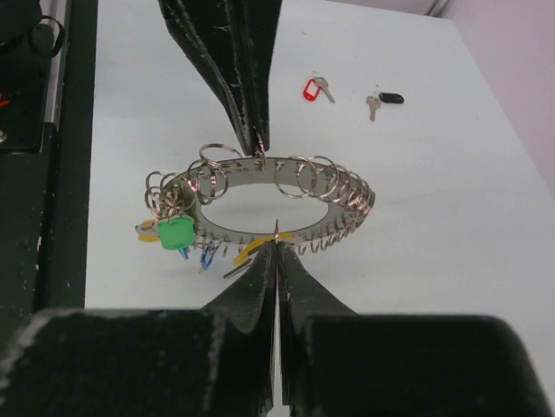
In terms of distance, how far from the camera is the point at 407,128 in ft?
1.875

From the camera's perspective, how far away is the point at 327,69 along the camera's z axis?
0.588m

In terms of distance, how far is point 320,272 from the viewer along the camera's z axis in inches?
16.37

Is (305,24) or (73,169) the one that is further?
(305,24)

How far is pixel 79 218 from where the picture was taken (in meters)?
0.375

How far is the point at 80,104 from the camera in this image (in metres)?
0.442

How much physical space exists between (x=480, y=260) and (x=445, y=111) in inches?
10.90

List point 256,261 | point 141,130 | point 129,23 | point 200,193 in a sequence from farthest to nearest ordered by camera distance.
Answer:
point 129,23
point 141,130
point 200,193
point 256,261

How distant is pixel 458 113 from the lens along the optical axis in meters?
0.627

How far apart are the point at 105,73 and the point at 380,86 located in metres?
0.427

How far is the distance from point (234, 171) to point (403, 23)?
2.293 ft

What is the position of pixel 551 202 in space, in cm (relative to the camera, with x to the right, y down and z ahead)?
(45.9, -1.0, 58.1)

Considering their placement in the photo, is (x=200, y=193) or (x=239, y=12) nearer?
(x=239, y=12)

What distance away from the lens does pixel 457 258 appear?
0.478 m

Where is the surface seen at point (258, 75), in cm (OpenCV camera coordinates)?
(-0.8, -5.6, 14.9)

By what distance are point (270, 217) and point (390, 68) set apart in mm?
394

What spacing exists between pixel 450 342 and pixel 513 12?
825 mm

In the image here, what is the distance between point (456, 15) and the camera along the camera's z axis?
2.495ft

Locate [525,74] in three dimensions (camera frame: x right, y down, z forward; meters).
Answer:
(0.445, -0.240, 0.625)

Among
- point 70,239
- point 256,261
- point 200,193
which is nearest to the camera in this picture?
point 256,261

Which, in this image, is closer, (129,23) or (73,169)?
(73,169)

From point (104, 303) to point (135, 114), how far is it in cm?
23.7

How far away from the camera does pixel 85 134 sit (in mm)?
424
